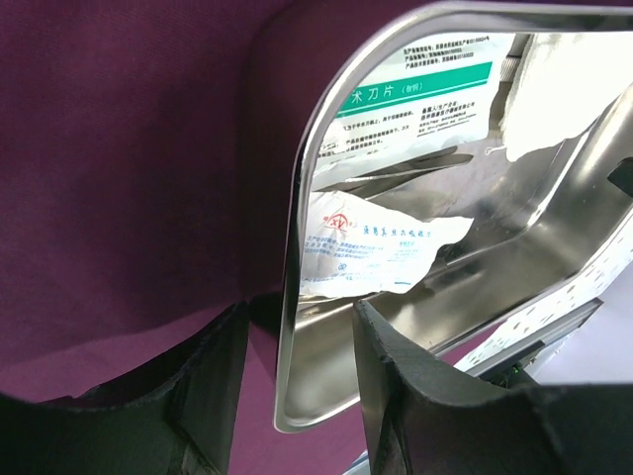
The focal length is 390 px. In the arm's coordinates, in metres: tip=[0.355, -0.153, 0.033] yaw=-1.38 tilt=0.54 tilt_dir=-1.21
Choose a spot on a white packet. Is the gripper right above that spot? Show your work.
White packet: pixel (363, 247)
Where the gripper would land: (282, 276)
Offset right in the image ≈ 0.027 m
Offset up in the image ≈ 0.018 m
Image right, in the arm's axes = (cos(yaw), sin(yaw)) = (cos(-1.38), sin(-1.38)) = (0.190, -0.982)
Image up, in the arm's axes = (-sin(yaw), cos(yaw)) = (0.982, 0.190)
Move = offset right × image right + offset up × image up = 0.027 × (0.190, -0.982) + 0.018 × (0.982, 0.190) = (0.023, -0.023) m
New position = tip + move = (0.355, -0.153) + (0.023, -0.023) = (0.378, -0.176) m
Distance to move = √(0.023² + (-0.023)²) = 0.033 m
Lined up (within 0.02 m)? 0.033 ≥ 0.02, so no
